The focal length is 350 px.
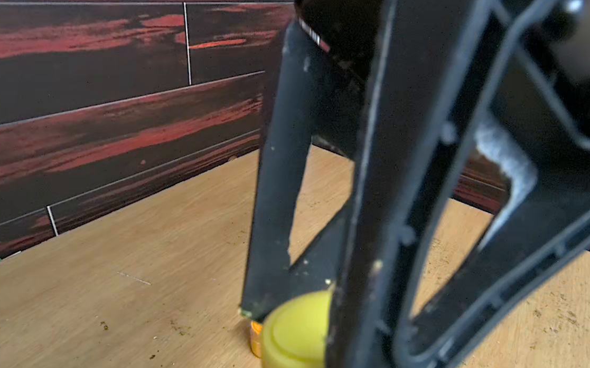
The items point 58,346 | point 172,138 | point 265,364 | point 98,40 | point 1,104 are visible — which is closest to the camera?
point 265,364

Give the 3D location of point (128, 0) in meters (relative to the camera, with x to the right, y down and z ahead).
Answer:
(-0.201, -0.210, 0.479)

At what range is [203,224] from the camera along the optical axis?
20.99 inches

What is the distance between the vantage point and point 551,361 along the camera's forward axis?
1.168 feet

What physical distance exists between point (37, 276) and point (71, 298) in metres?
0.060

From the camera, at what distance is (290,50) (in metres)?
0.092

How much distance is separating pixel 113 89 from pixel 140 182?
139mm

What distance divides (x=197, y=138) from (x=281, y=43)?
1.867 ft

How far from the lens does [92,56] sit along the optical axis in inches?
18.50

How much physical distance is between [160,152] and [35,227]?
0.607 feet

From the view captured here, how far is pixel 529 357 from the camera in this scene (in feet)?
1.179

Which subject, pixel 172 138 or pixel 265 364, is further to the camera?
pixel 172 138

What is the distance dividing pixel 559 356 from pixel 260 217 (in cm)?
44.2

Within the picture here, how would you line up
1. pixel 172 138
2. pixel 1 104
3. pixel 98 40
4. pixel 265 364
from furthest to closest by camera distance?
pixel 172 138
pixel 98 40
pixel 1 104
pixel 265 364

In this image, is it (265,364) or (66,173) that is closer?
(265,364)

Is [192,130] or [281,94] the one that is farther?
[192,130]

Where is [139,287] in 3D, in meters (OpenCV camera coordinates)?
(-0.176, 0.114, 0.428)

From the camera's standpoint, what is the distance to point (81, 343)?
1.193ft

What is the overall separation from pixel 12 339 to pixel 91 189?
0.207m

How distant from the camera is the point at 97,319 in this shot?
38.8cm

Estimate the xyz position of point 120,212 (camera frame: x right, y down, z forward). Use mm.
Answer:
(-250, 42, 549)

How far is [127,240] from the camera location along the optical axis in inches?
19.54

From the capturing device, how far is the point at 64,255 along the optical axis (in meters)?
0.468
